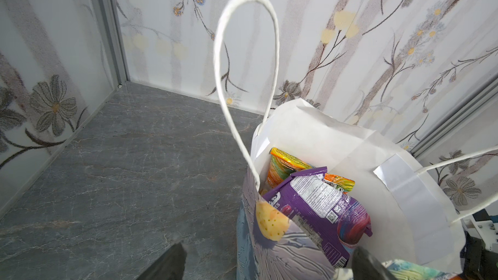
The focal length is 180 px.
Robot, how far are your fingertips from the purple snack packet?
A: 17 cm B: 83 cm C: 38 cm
A
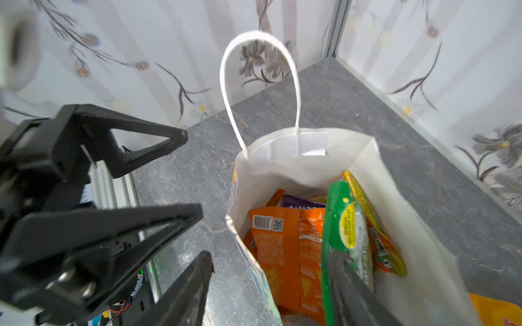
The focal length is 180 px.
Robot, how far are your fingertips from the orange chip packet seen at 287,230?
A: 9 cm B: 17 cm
B
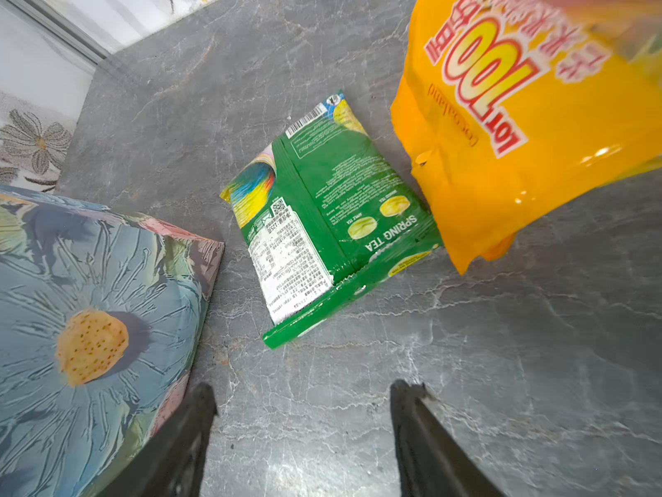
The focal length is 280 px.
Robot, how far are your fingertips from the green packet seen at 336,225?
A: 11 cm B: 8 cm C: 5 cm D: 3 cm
A
